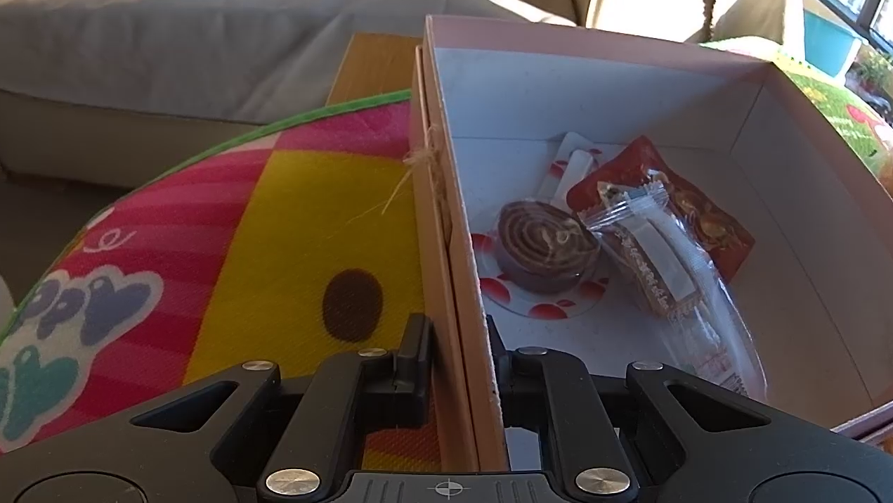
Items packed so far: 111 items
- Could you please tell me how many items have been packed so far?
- 111 items
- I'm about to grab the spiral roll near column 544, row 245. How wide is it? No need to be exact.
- 40 mm
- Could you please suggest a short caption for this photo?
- Gripper at the edge of a box of packaged snacks
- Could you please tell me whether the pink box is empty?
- No, it isn't.
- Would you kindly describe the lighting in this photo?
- Daylight brightens the upper right, while parts of the box's inside are in soft shadow.
